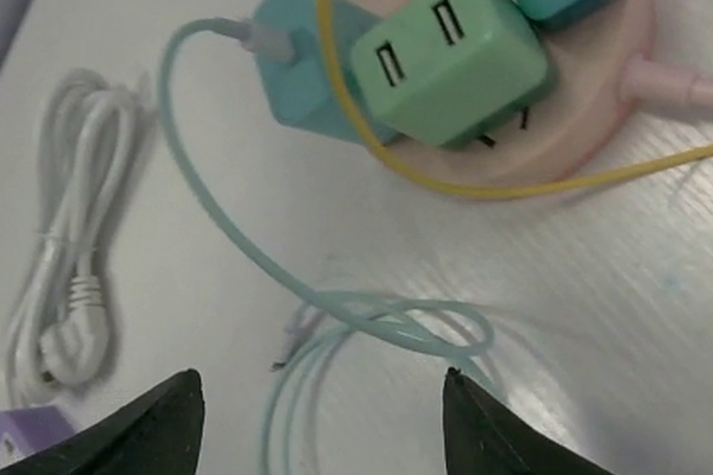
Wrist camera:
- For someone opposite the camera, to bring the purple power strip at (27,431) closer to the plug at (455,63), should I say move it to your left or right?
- left
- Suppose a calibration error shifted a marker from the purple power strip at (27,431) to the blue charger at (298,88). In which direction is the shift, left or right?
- right
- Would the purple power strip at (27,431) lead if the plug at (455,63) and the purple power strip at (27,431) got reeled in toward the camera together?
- no
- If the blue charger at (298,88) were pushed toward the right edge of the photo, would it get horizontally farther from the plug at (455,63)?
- no
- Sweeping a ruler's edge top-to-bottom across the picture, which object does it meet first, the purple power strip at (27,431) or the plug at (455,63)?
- the plug
